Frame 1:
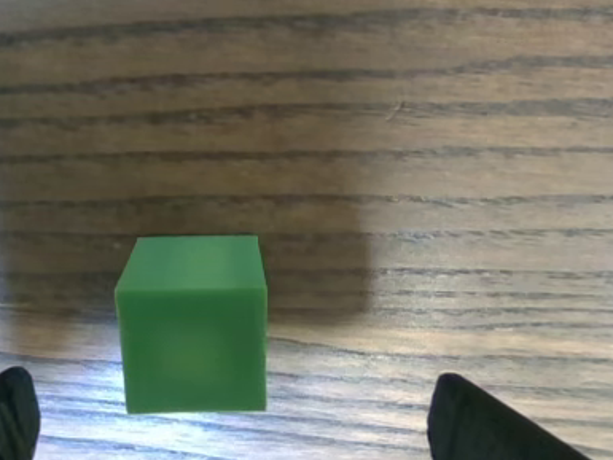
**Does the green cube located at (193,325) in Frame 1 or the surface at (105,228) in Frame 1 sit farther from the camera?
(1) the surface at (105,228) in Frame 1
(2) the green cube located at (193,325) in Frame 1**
(1) the surface at (105,228) in Frame 1

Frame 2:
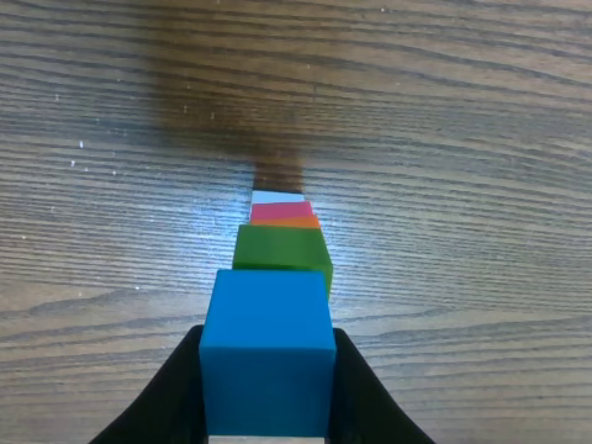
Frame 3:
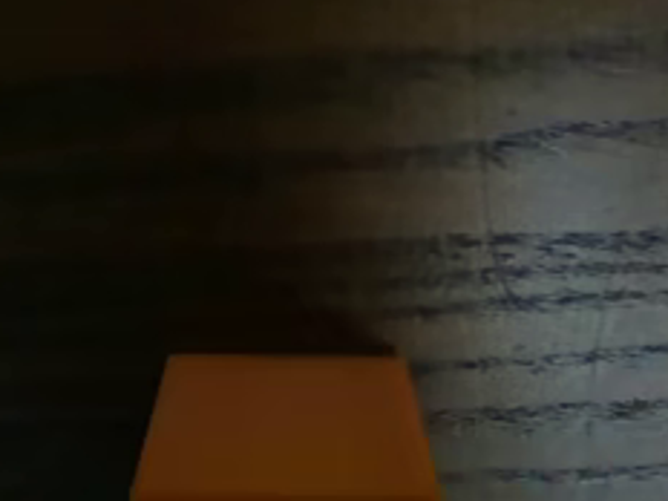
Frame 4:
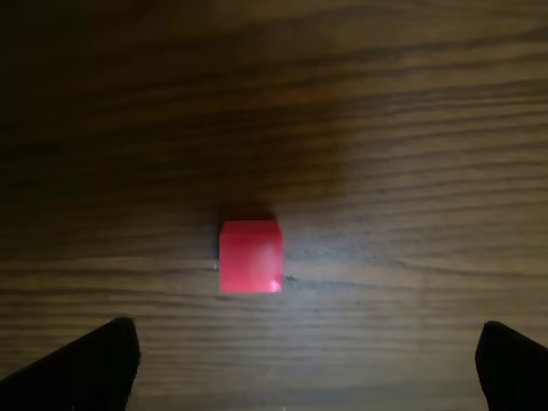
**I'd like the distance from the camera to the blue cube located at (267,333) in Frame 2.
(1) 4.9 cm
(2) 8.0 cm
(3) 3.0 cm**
(2) 8.0 cm

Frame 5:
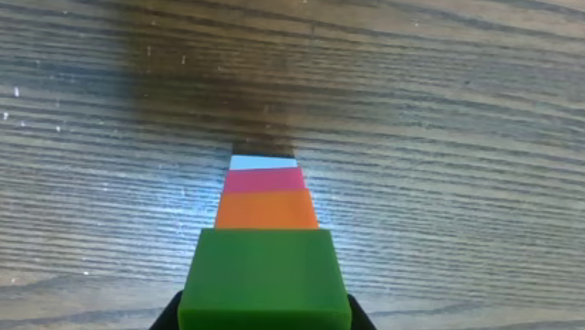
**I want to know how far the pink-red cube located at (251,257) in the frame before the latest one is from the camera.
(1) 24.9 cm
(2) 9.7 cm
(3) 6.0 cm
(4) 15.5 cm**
(4) 15.5 cm

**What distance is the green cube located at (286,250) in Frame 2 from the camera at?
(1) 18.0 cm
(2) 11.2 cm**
(2) 11.2 cm

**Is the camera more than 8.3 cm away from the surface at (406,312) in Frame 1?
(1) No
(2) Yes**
(2) Yes

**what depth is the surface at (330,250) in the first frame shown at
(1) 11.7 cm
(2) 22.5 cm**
(1) 11.7 cm

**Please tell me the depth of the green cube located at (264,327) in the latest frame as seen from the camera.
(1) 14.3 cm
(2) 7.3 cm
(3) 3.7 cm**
(2) 7.3 cm

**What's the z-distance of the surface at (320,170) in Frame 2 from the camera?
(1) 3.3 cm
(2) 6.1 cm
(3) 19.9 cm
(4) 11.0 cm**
(3) 19.9 cm

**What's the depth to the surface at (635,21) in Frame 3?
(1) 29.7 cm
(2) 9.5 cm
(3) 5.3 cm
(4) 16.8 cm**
(2) 9.5 cm

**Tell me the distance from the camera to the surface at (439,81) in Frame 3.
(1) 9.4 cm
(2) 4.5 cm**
(1) 9.4 cm

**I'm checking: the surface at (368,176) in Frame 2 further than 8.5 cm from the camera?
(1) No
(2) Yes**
(2) Yes

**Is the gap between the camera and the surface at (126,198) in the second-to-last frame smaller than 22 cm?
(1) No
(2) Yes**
(2) Yes

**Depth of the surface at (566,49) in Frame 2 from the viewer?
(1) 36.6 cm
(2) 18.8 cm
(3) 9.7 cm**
(2) 18.8 cm

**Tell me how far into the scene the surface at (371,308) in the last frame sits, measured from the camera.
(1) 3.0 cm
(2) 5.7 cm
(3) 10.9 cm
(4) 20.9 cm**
(4) 20.9 cm

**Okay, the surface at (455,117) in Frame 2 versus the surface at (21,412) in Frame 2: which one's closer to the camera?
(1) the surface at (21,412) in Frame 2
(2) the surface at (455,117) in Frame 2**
(2) the surface at (455,117) in Frame 2

